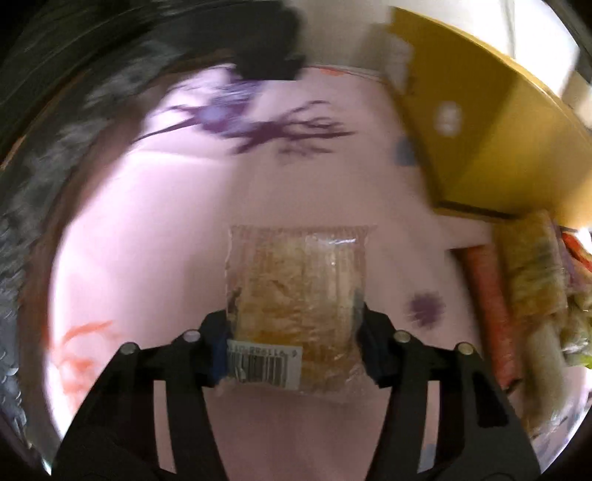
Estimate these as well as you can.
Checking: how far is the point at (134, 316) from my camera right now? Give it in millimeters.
Roughly 114 millimeters
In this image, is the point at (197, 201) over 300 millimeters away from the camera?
No
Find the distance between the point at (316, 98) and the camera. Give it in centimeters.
Roughly 21.1 centimeters
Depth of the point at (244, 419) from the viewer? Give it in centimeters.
Roughly 9.0 centimeters
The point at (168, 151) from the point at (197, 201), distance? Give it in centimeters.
Roughly 7.7 centimeters
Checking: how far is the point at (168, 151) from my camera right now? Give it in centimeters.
Roughly 17.8 centimeters
